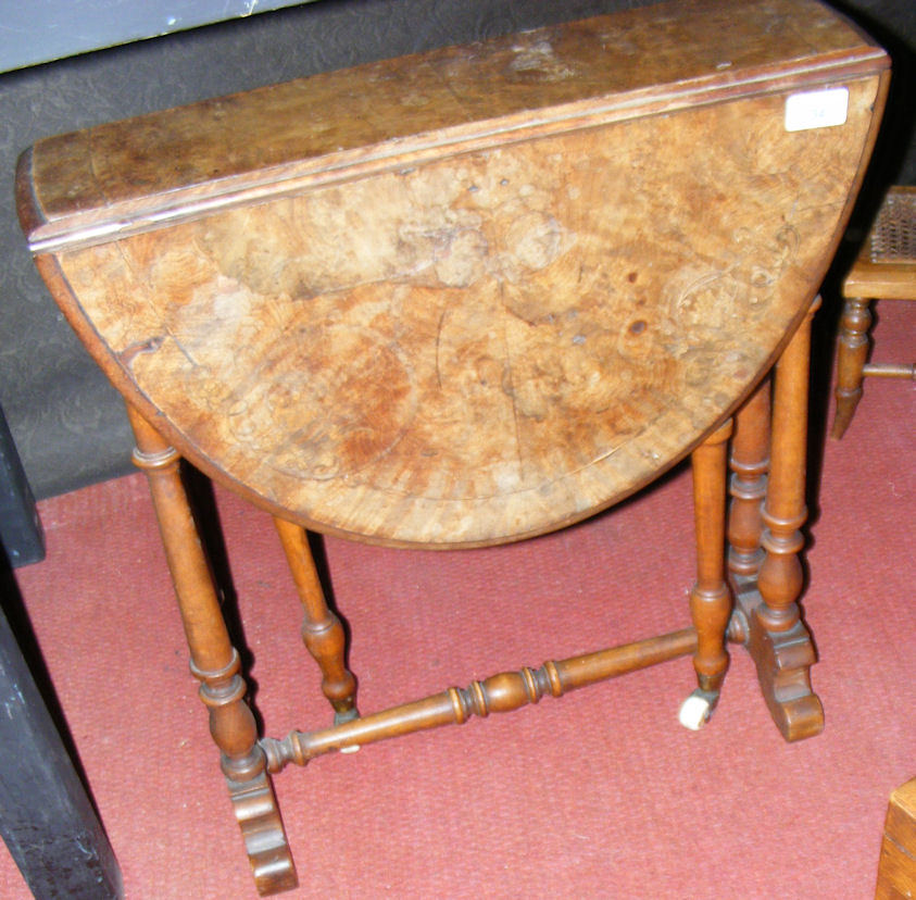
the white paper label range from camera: 128cm
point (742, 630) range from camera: 165cm
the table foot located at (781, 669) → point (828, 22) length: 56cm
